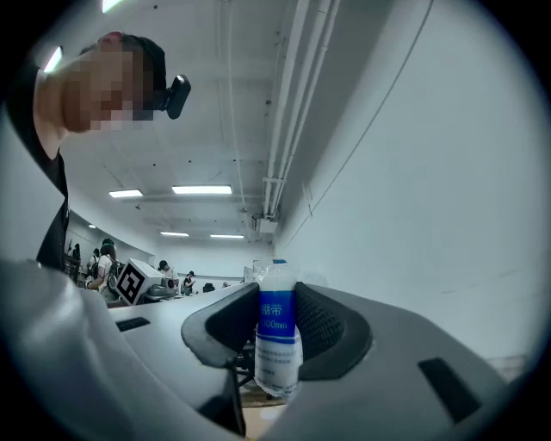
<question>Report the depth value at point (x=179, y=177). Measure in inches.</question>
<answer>about 113.4 in</answer>
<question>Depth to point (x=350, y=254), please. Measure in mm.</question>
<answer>about 968 mm</answer>
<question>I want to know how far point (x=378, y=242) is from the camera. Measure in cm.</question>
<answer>about 70.2 cm</answer>
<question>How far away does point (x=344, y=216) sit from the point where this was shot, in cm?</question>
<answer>about 107.6 cm</answer>
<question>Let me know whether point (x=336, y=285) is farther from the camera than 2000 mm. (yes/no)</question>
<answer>no</answer>
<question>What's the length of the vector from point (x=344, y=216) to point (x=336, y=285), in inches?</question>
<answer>about 26.4 in</answer>
